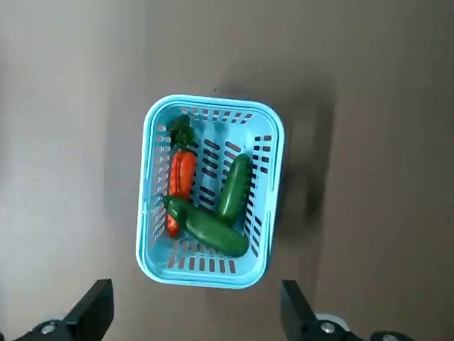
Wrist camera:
Q1. Quick one: fingertip distance to the shopping basket located at (205, 188) in centimeters? Roughly is fine. Reply in plain English.
A1. 41 cm from the fingertips.

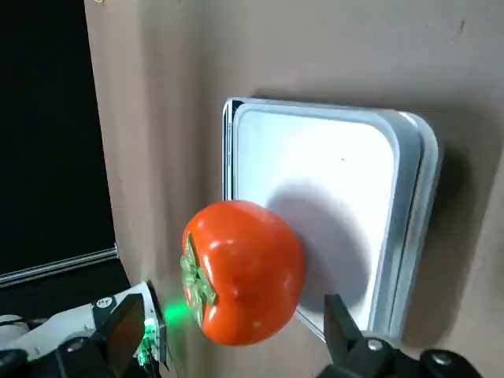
Q2. Quick one: fingertip distance to the scale located at (330, 181) in centimeters? Roughly is fine. Reply in plain English.
A2. 8 cm from the fingertips.

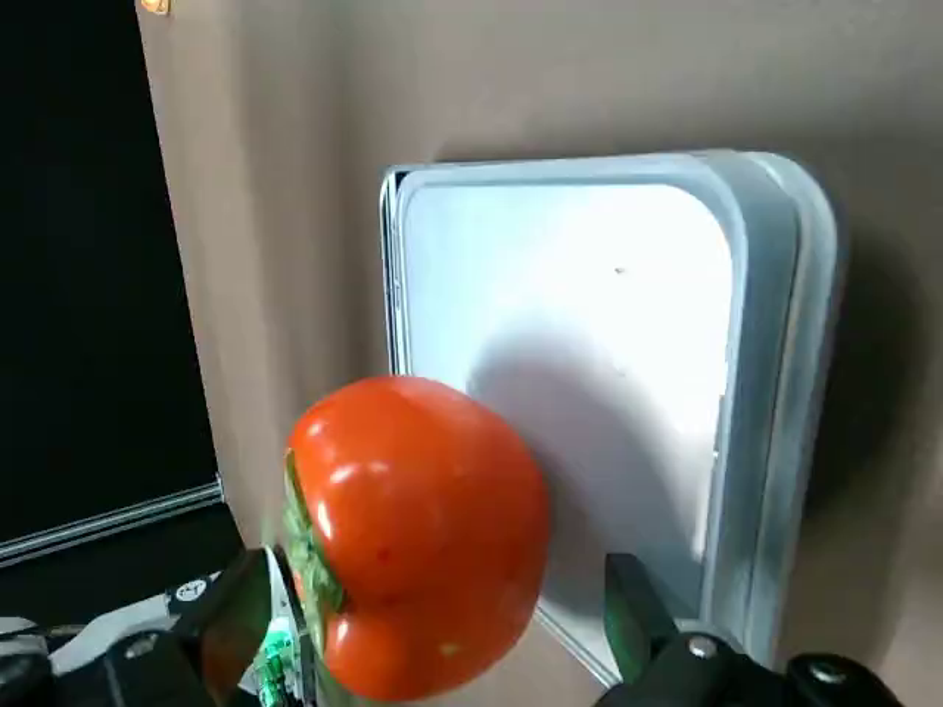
Q3. Quick one: fingertip distance to the tomato located at (417, 532) in centimeters? Roughly is fine. Reply in plain English.
A3. 2 cm from the fingertips.

